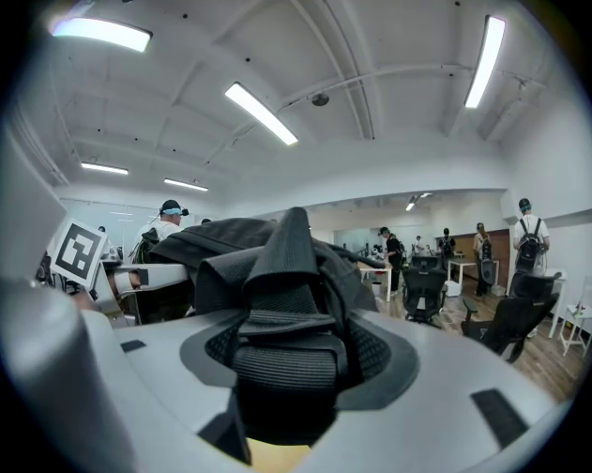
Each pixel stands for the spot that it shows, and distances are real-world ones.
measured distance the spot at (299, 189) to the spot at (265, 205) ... 1091 mm
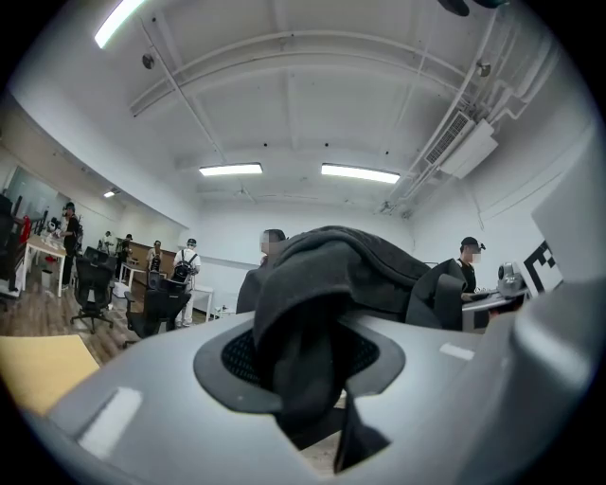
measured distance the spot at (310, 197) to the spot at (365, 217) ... 1468 mm
